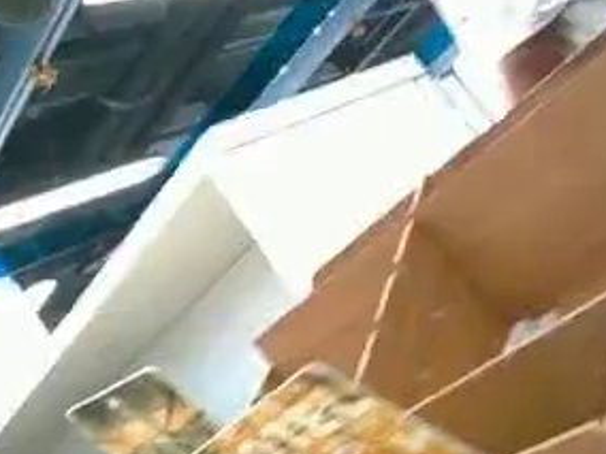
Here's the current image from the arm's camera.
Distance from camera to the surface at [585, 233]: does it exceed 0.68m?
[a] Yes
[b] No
b
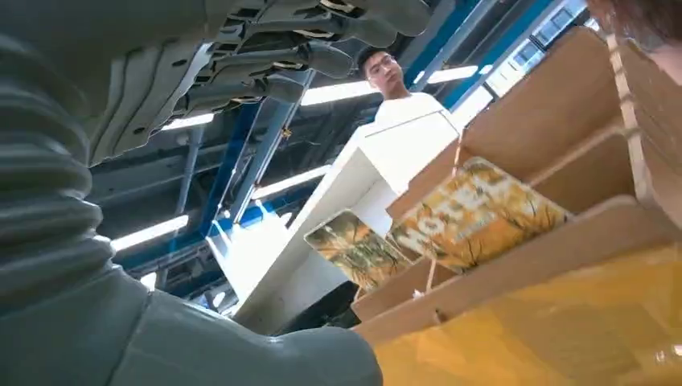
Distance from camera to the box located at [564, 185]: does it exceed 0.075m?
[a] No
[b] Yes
b
